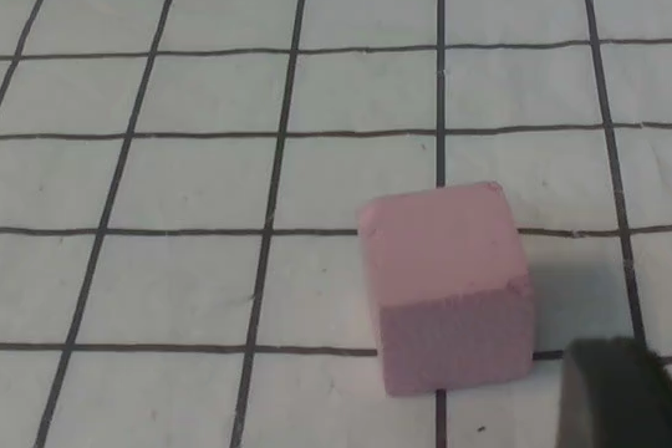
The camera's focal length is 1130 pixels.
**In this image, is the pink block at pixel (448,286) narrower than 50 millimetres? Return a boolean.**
True

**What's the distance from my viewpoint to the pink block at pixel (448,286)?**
24.5 centimetres.

